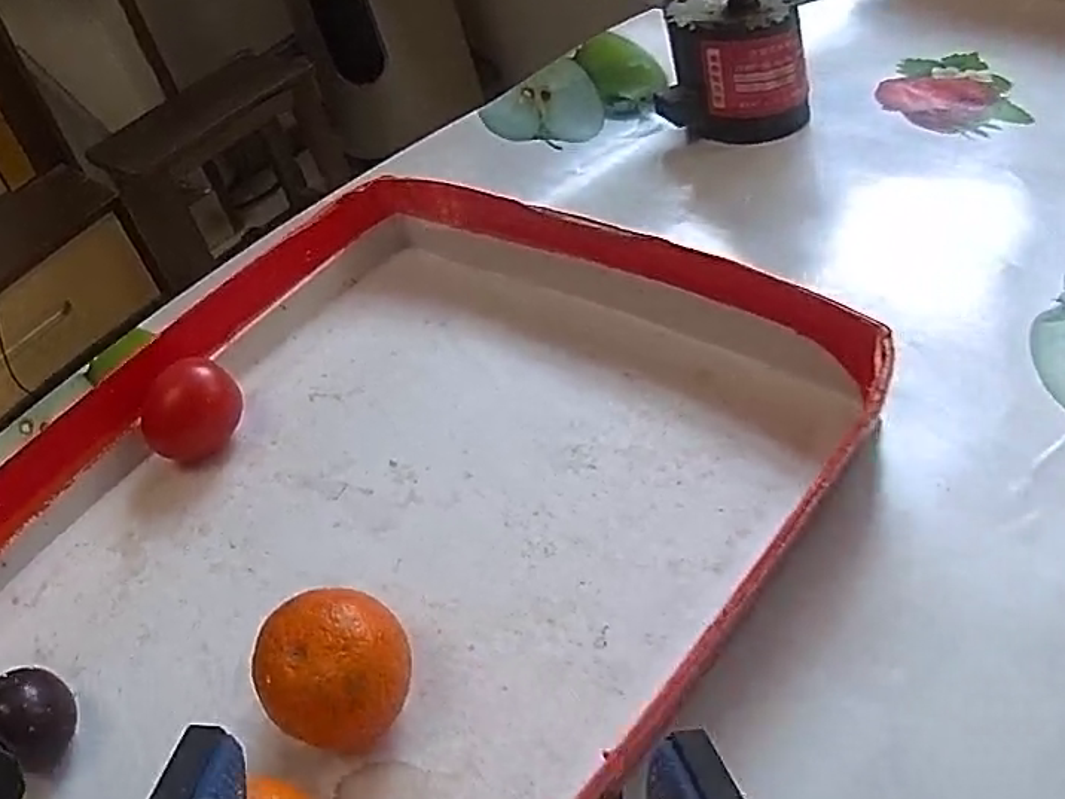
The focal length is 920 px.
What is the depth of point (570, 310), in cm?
29.4
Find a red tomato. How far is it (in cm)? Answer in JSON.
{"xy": [194, 403], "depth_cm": 27.8}
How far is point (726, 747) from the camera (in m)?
0.190
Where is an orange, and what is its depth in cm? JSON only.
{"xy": [335, 658], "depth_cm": 19.3}
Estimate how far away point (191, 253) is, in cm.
146.2
